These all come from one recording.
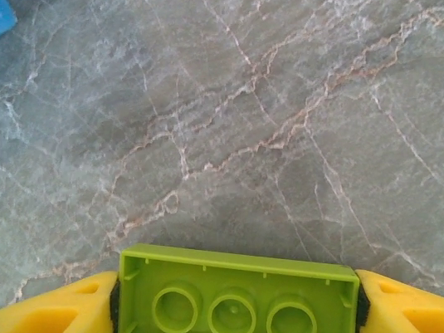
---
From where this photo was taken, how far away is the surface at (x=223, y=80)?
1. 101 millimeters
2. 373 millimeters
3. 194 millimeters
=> 1. 101 millimeters
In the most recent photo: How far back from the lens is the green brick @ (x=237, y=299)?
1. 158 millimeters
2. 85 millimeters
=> 2. 85 millimeters
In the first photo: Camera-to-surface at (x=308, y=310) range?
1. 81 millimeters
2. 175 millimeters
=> 1. 81 millimeters
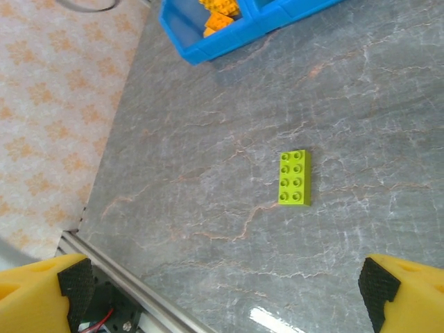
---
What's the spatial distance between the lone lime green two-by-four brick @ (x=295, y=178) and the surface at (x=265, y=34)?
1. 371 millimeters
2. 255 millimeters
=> 2. 255 millimeters
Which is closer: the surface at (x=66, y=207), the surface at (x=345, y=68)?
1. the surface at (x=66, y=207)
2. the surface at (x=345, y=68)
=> 2. the surface at (x=345, y=68)
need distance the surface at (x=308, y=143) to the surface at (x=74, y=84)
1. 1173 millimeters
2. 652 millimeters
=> 2. 652 millimeters
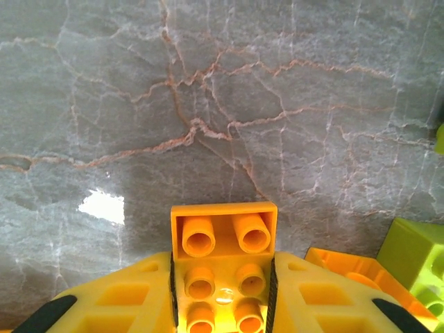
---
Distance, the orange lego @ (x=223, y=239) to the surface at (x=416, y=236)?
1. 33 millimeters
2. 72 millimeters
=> 2. 72 millimeters
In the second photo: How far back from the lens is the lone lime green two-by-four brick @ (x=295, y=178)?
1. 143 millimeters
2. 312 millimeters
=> 2. 312 millimeters
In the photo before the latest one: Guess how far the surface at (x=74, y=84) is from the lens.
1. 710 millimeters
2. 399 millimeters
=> 1. 710 millimeters
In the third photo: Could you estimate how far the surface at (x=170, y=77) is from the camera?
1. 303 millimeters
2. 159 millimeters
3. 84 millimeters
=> 3. 84 millimeters
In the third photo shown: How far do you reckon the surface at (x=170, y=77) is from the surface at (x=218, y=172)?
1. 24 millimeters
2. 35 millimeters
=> 2. 35 millimeters
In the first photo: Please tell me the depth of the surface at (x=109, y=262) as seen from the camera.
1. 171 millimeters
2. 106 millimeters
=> 2. 106 millimeters
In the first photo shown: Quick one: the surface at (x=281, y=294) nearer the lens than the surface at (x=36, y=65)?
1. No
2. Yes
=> 2. Yes
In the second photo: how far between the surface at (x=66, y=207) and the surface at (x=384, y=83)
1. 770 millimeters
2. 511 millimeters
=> 1. 770 millimeters
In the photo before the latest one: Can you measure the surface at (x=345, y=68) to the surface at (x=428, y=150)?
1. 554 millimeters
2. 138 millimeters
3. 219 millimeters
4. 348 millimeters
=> 2. 138 millimeters
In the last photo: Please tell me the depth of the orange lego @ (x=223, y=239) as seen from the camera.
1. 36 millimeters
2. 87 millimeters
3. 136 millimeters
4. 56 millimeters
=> 2. 87 millimeters
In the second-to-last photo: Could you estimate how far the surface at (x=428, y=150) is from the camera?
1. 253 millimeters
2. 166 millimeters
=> 1. 253 millimeters
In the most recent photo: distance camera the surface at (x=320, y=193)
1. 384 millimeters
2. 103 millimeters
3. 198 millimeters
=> 2. 103 millimeters
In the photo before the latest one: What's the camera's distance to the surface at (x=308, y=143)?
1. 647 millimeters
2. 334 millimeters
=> 2. 334 millimeters
